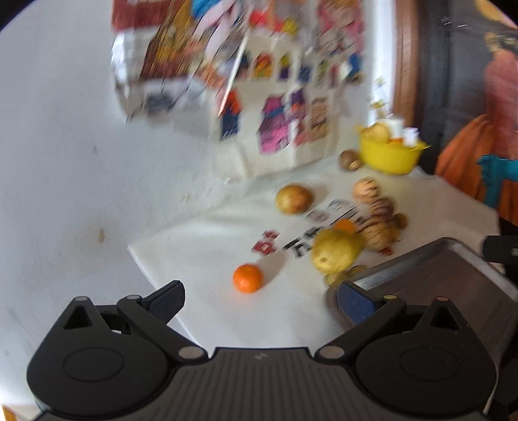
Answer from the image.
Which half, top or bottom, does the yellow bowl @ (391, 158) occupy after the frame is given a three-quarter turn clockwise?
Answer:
top
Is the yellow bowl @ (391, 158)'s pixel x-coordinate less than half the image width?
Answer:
no
